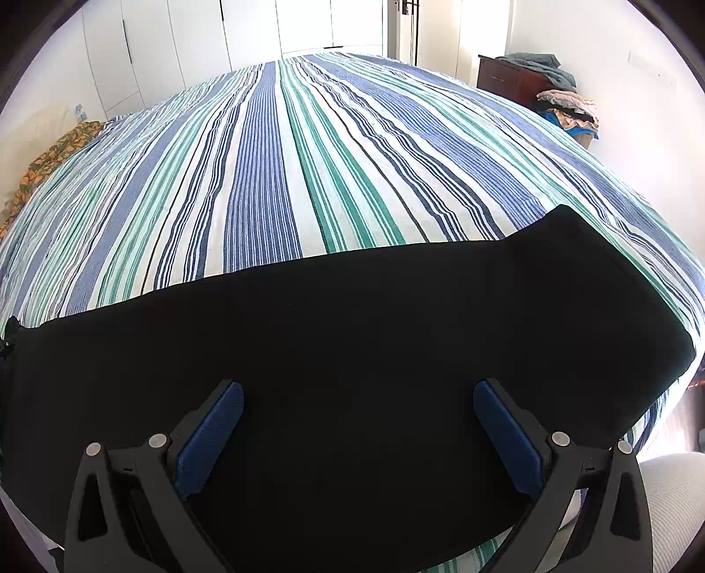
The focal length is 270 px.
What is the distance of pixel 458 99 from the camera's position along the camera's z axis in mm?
349

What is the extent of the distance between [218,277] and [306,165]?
136 mm

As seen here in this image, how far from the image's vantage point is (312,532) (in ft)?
0.25

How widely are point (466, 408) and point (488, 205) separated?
0.493 ft

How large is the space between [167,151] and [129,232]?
0.22 meters

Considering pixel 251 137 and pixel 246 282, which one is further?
pixel 251 137

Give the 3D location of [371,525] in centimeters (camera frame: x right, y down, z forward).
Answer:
(0.5, 8.4, 7.7)

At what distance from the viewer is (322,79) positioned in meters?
0.46

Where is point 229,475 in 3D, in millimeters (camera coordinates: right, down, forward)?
(-54, 73, 89)

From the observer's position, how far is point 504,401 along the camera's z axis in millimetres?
85

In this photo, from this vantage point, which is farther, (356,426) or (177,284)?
(177,284)

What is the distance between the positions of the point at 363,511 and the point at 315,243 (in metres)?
0.14

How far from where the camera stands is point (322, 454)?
0.10 meters

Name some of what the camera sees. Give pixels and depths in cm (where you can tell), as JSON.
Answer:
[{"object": "dark wooden dresser", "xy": [507, 82]}, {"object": "pants", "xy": [353, 318], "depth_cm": 13.0}]

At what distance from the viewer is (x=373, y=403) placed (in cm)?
10.8

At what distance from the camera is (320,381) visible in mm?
114

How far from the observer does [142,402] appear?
10.5cm

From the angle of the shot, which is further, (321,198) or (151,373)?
(321,198)
